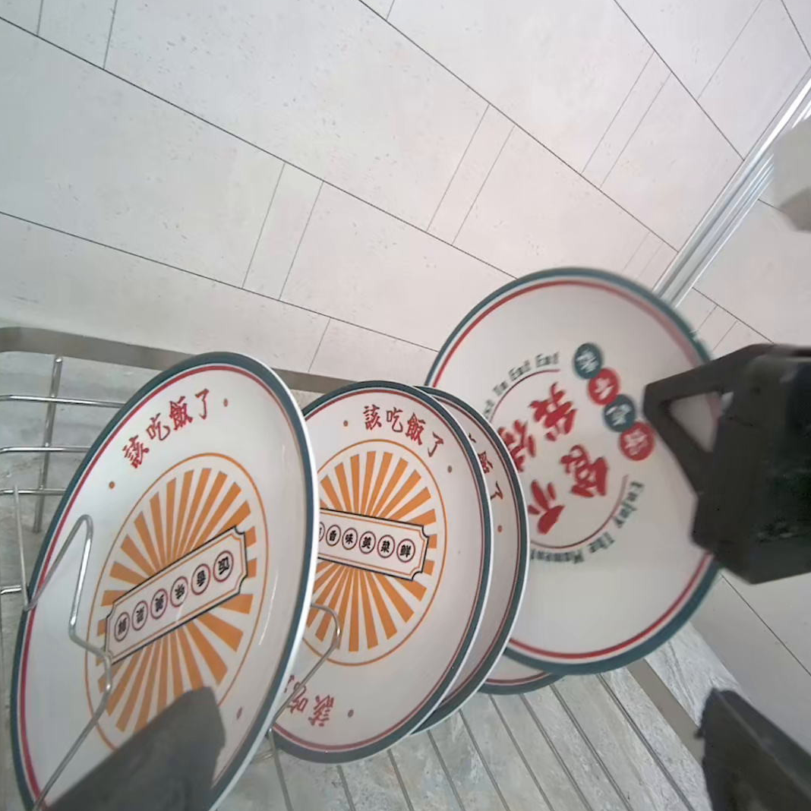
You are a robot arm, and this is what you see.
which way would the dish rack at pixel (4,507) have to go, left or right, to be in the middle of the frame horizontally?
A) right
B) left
A)
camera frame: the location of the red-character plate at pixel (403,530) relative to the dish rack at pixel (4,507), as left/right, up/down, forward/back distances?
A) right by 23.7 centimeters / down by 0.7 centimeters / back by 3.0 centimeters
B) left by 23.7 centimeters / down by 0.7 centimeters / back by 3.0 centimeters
A)
